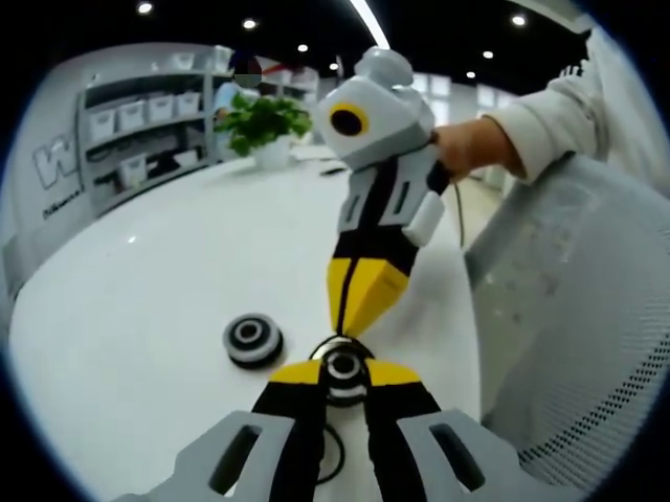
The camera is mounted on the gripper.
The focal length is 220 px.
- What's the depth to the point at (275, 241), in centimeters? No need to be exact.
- Roughly 29 cm.
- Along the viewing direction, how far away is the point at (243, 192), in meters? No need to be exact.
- 0.51 m or so.
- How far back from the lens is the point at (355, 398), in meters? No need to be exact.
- About 0.11 m from the camera.
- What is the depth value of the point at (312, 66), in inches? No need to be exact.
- Around 137 in.
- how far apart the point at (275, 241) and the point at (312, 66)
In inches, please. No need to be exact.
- 206 in
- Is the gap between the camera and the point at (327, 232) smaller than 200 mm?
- no
